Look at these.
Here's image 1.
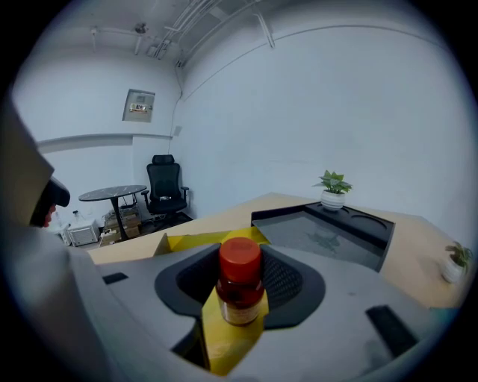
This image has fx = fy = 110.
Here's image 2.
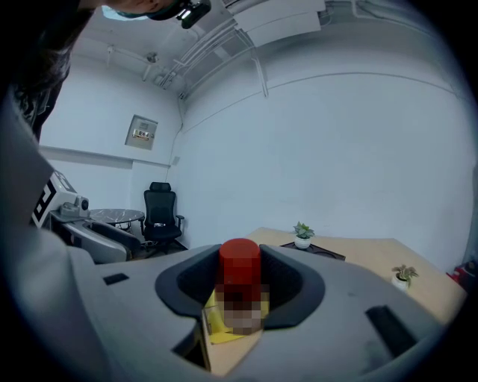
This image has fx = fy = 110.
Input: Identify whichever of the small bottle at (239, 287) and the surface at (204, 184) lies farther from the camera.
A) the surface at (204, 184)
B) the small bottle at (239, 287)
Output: A)
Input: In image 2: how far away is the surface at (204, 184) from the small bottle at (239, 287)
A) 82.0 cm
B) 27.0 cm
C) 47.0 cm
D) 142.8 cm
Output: D)
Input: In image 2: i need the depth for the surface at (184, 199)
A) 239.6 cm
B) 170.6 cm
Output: B)
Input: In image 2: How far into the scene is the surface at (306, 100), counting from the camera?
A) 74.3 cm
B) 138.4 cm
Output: A)
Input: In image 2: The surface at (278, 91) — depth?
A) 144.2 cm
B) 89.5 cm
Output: B)
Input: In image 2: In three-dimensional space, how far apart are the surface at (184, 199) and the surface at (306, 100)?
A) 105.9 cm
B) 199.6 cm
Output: B)
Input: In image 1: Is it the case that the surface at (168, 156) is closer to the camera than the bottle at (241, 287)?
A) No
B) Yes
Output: A)
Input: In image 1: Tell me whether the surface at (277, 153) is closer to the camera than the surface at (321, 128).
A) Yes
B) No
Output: B)
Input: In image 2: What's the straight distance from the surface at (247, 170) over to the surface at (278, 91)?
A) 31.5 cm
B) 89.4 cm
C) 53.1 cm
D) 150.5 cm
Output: B)
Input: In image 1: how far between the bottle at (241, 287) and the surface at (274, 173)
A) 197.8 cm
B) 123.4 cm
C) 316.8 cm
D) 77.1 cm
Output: D)
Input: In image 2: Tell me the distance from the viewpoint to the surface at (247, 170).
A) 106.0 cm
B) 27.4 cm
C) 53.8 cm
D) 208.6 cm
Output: A)
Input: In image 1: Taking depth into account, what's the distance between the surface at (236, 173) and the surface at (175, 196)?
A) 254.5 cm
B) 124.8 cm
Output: B)
